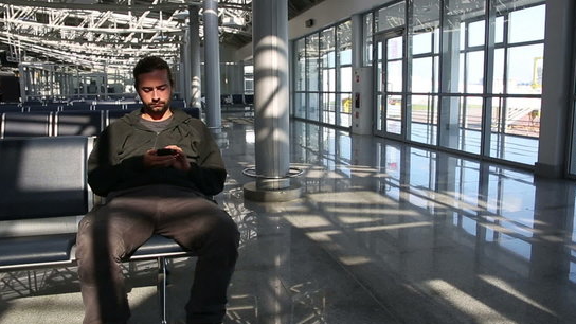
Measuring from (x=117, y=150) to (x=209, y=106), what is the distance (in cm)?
1099

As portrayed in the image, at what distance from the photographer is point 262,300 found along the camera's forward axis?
3146mm

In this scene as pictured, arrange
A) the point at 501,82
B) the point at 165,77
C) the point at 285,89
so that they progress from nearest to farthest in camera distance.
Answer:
1. the point at 165,77
2. the point at 285,89
3. the point at 501,82

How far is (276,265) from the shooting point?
3809 mm

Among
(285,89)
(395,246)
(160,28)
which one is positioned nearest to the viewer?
(395,246)

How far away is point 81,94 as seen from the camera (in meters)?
22.4

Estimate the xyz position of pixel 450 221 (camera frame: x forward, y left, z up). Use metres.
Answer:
(5.12, -1.68, -0.62)

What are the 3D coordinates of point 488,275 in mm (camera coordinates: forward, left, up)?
(3619, -1465, -831)

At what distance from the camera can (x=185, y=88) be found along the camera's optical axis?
23.2 m

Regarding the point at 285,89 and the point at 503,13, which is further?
the point at 503,13

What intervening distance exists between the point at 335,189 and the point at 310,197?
68 cm

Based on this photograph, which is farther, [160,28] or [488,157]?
[160,28]

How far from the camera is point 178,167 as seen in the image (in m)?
2.82

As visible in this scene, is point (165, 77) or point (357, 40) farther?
point (357, 40)

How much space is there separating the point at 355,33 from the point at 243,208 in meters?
10.7

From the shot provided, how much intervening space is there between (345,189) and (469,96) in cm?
480

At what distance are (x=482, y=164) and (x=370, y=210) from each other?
4490 mm

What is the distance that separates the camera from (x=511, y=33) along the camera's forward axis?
995cm

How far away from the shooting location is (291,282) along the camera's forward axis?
3459 mm

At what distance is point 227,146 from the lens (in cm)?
1197

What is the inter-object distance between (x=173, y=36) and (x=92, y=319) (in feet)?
109

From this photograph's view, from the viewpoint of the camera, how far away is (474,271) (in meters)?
3.71

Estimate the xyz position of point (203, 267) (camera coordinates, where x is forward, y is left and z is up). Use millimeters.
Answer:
(2541, 433, -541)
